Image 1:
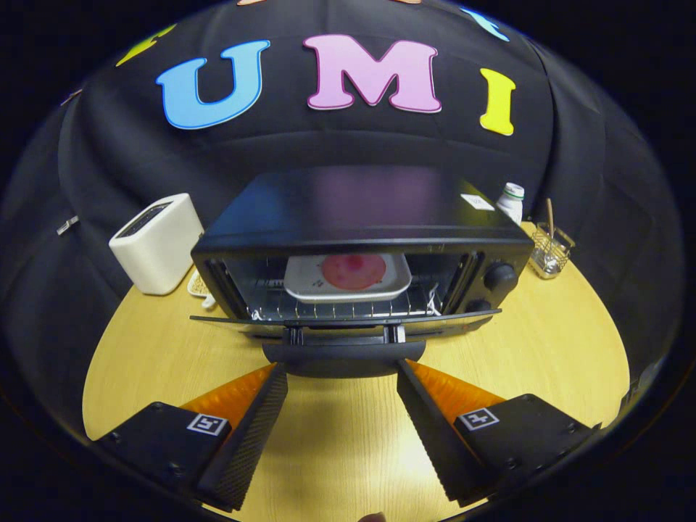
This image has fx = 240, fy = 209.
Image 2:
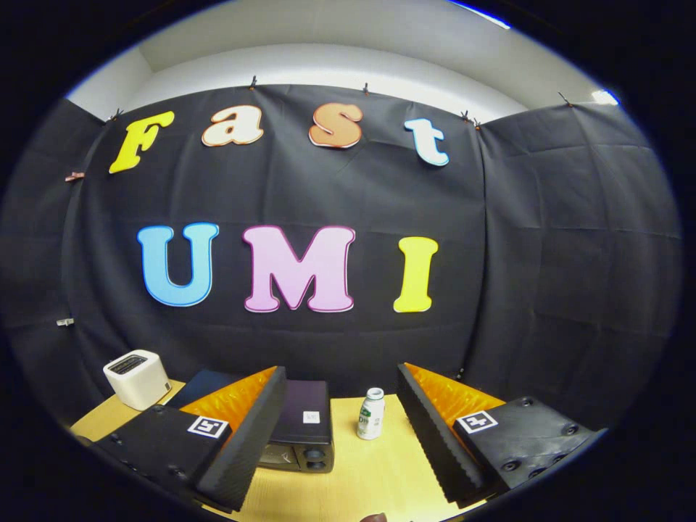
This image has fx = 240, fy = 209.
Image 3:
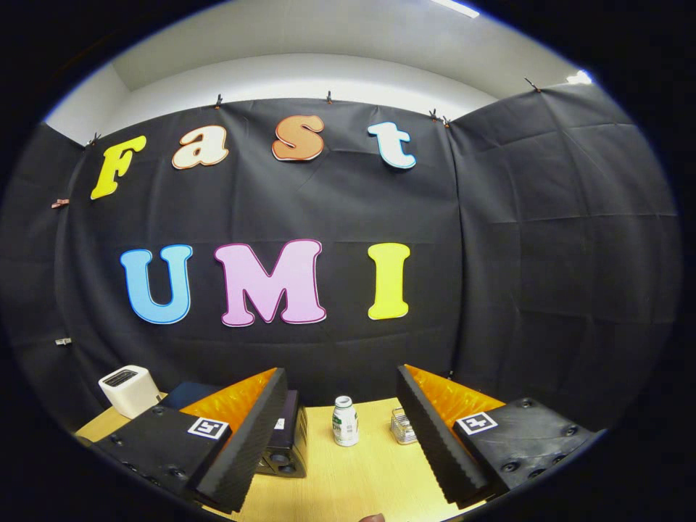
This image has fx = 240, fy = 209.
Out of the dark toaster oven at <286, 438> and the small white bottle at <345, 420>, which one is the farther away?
The small white bottle.

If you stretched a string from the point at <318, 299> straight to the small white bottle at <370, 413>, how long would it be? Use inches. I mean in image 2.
17.6in.

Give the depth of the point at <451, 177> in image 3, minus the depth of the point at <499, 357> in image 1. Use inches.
28.5in.

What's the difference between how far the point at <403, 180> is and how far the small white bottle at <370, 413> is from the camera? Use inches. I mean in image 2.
16.8in.

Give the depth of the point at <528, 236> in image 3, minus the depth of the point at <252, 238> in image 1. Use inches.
20.5in.

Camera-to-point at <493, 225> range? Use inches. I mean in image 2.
36.7in.

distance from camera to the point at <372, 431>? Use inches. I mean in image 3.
19.5in.

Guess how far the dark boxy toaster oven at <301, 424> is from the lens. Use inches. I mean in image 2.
12.4in.

